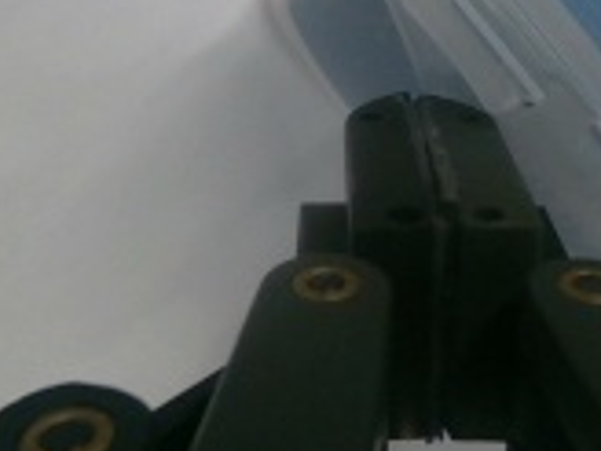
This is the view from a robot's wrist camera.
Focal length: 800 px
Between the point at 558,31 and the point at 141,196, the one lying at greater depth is the point at 141,196.
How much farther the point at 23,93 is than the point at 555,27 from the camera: 49 mm.
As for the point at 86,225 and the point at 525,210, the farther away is the point at 86,225.
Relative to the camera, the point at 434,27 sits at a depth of 91 mm.
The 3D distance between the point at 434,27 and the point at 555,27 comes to 15 mm.
